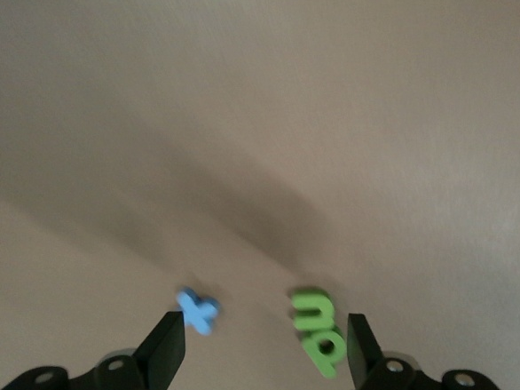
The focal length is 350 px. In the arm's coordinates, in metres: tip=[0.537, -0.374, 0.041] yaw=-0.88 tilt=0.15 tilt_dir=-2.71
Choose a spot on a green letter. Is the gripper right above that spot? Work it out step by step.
Green letter: pixel (311, 322)
Spot straight below the gripper: (273, 290)
Offset right in the picture ≈ 0.024 m
Offset up in the picture ≈ -0.018 m
Picture right, in the arm's axes = (cos(yaw), sin(yaw)) = (cos(-0.88), sin(-0.88)) = (0.637, -0.771)
Picture up, in the arm's axes = (-sin(yaw), cos(yaw)) = (0.771, 0.637)
Move = offset right × picture right + offset up × picture up = 0.024 × (0.637, -0.771) + (-0.018) × (0.771, 0.637) = (0.001, -0.030) m
Target = tip + move = (0.537, -0.374) + (0.001, -0.030) = (0.538, -0.404) m
Length of the move = √(0.001² + (-0.030)²) = 0.030 m
Lined up (within 0.02 m)? 0.030 ≥ 0.02, so no
